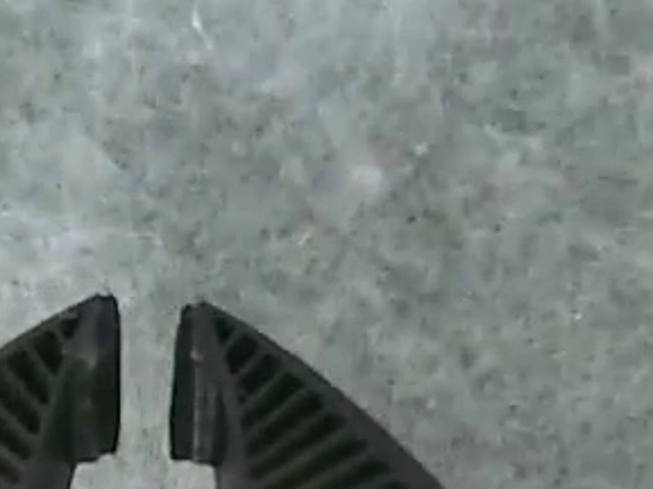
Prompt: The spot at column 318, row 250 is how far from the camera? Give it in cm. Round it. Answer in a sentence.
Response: The range from the camera to the spot at column 318, row 250 is 14 cm.

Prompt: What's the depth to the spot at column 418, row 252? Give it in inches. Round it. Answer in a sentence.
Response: Looking through the camera, the spot at column 418, row 252 is about 6 in away.

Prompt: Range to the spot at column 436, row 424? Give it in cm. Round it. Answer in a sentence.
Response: The distance from the camera to the spot at column 436, row 424 is 15 cm.

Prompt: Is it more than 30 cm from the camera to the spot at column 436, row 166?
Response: no

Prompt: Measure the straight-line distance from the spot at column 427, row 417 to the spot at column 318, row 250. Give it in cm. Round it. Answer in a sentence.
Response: A straight line from the spot at column 427, row 417 to the spot at column 318, row 250 would be 3 cm long.

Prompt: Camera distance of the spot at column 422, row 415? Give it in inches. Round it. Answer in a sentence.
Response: The spot at column 422, row 415 is at a depth of 6 in.

